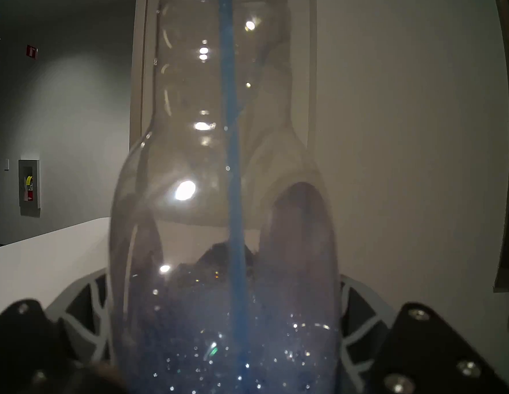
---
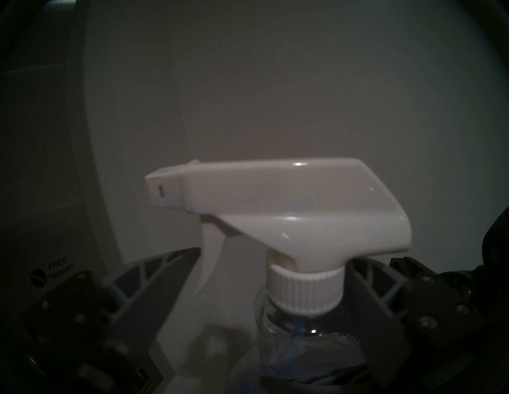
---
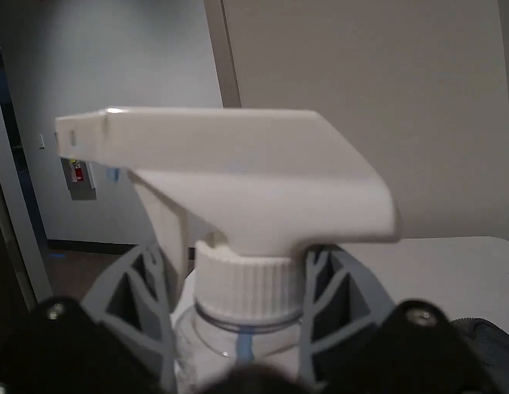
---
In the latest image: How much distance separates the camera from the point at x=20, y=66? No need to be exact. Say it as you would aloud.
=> one hundred nineteen inches
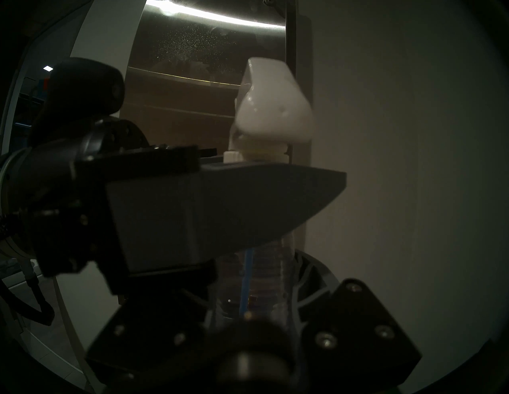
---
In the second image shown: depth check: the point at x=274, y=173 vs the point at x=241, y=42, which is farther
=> the point at x=241, y=42
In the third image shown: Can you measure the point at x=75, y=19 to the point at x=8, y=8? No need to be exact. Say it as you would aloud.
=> thirty-six inches
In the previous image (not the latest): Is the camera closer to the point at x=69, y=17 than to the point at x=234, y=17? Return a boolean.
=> false
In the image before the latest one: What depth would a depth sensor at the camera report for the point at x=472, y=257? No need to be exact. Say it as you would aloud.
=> twenty inches
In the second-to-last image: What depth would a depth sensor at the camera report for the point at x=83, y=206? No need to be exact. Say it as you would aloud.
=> one hundred thirty inches
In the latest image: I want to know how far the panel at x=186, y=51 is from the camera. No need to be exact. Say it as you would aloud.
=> twelve inches
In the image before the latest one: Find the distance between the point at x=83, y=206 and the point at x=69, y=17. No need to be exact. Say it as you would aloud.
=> sixty-five inches
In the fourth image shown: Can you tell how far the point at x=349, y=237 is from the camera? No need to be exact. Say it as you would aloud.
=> fourteen inches
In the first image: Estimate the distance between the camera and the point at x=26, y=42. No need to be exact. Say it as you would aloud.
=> ninety-six inches
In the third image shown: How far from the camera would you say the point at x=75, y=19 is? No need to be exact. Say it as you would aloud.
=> one hundred two inches
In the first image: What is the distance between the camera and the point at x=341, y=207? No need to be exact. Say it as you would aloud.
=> sixteen inches
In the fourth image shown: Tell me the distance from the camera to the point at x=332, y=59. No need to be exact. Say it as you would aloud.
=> fourteen inches
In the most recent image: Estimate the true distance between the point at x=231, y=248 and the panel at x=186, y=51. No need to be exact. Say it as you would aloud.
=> fifteen inches
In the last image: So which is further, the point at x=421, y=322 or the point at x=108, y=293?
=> the point at x=108, y=293
